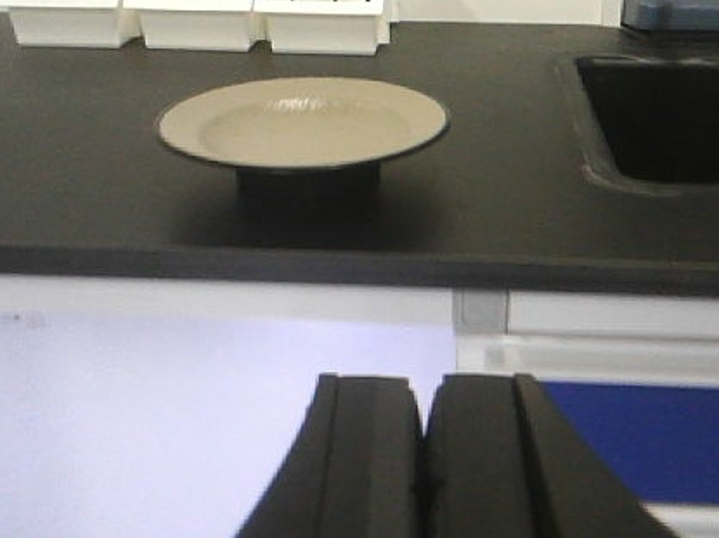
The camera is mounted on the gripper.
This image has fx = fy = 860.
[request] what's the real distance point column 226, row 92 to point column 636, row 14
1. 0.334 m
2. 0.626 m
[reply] 2
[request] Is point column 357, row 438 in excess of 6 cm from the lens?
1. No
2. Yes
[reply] 2
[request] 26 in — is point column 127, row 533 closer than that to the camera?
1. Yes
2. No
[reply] 2
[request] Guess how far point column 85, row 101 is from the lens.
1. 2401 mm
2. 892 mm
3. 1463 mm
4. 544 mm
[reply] 2
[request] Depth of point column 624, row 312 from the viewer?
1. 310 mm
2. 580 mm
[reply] 2
